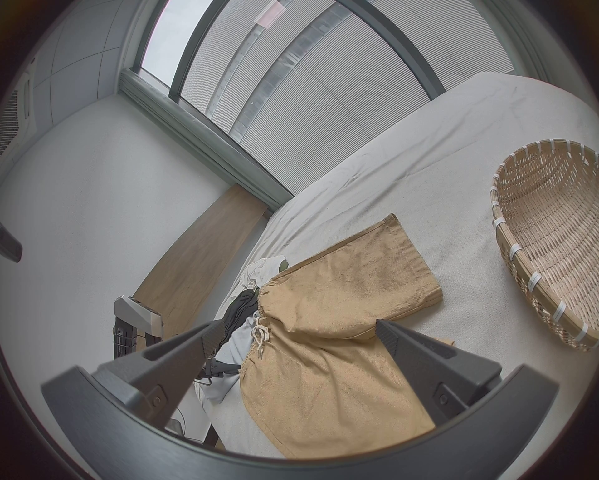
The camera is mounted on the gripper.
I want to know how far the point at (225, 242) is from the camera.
Approx. 115.7 cm
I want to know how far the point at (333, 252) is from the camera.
Approx. 43.6 cm
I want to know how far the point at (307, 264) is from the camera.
Approx. 49.5 cm
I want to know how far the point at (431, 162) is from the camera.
Approx. 33.2 cm
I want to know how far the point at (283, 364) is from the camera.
Approx. 29.8 cm
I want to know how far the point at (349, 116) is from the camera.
Approx. 89.9 cm
